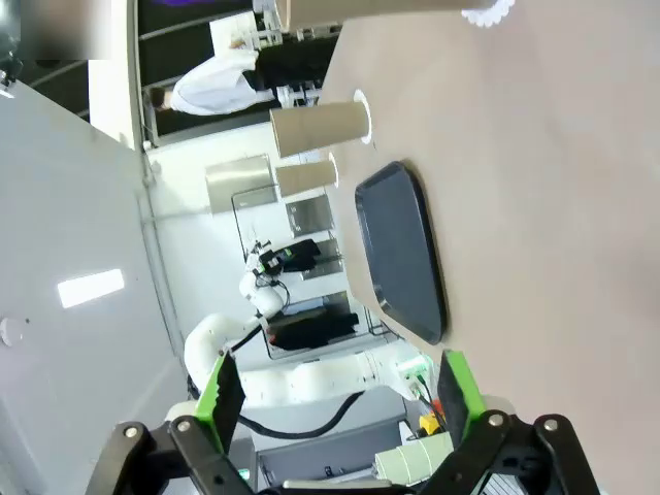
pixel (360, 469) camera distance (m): 4.7
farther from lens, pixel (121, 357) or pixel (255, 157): pixel (255, 157)
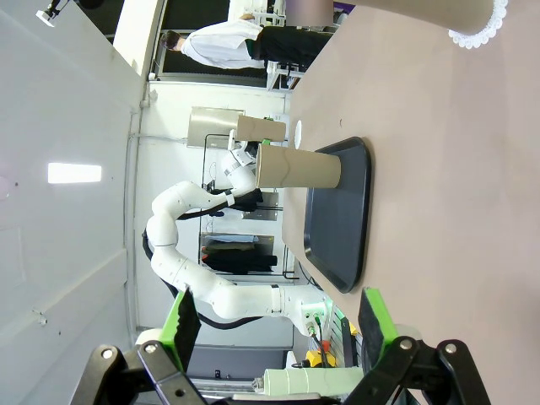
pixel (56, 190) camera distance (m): 2.3
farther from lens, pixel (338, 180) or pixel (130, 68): pixel (130, 68)
